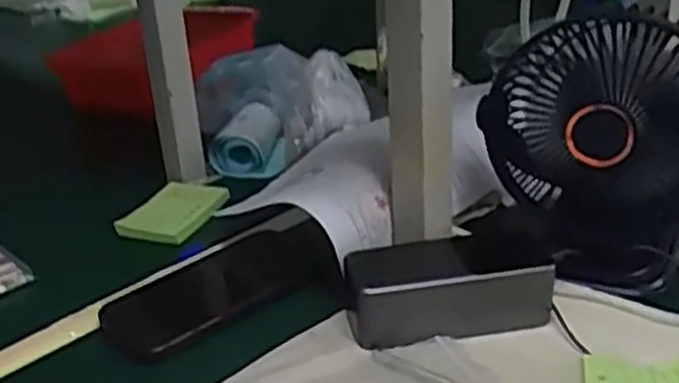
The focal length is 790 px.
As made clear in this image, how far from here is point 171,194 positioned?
759 millimetres

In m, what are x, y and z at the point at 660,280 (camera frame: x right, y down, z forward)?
(0.220, 0.062, 0.578)

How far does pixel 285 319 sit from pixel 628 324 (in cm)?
22.6

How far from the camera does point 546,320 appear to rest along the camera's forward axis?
0.555 meters

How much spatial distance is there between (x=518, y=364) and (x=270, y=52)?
1.613ft

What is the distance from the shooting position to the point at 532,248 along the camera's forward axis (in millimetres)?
565

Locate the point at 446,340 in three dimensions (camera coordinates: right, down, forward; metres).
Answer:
(0.070, 0.099, 0.533)

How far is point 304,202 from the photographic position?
57.8cm

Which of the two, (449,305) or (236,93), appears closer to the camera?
(449,305)

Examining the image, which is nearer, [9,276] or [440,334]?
[440,334]

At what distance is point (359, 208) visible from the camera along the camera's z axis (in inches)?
22.76

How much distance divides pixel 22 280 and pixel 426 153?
354mm

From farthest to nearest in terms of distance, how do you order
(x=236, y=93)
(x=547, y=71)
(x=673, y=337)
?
1. (x=236, y=93)
2. (x=547, y=71)
3. (x=673, y=337)

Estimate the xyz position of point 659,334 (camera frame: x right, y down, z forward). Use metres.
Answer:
(0.201, 0.091, 0.527)

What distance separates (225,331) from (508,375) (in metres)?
0.189

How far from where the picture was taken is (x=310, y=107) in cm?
76.7

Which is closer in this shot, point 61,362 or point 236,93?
point 61,362

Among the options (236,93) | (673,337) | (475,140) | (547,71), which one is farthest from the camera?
(236,93)

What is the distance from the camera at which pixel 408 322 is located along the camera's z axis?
0.515 meters

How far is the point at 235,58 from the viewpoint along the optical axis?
859mm

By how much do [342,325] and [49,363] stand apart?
211mm

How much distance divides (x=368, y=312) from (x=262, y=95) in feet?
1.381

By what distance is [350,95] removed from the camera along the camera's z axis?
79.3 centimetres
